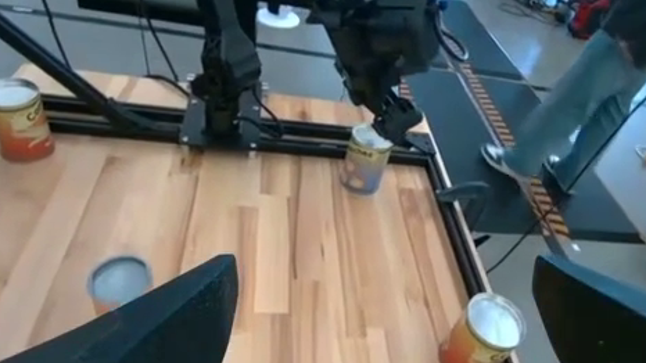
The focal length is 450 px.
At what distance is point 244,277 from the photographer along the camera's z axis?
586mm

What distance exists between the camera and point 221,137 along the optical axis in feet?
2.467

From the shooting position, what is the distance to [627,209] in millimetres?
2233

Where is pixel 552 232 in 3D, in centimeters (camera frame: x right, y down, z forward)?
(106.0, 23.4, 200.8)

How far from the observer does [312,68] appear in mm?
2643

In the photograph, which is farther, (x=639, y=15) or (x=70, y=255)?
(x=639, y=15)

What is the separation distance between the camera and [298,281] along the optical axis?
0.594 m

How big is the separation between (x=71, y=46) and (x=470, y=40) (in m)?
2.736

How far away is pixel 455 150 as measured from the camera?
92.81 inches

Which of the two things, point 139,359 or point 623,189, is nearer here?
point 139,359

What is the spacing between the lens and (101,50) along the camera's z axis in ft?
8.014

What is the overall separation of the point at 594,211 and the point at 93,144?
226.7cm

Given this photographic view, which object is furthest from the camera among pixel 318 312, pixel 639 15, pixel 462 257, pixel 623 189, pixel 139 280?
pixel 623 189

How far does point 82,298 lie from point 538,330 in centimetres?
156.7

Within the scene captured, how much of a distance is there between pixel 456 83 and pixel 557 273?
303.4 cm

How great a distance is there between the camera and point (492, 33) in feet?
12.163

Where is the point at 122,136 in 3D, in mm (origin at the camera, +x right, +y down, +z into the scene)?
(-320, -72, 741)

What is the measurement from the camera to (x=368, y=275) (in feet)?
2.036

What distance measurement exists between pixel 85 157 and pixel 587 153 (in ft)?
6.827

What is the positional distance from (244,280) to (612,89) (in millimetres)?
1769

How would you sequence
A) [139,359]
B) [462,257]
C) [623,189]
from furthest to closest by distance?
[623,189] > [462,257] > [139,359]

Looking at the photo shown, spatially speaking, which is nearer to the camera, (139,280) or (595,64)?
(139,280)

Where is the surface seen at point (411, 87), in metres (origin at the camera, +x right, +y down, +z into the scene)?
(0.547, -0.577, 2.774)
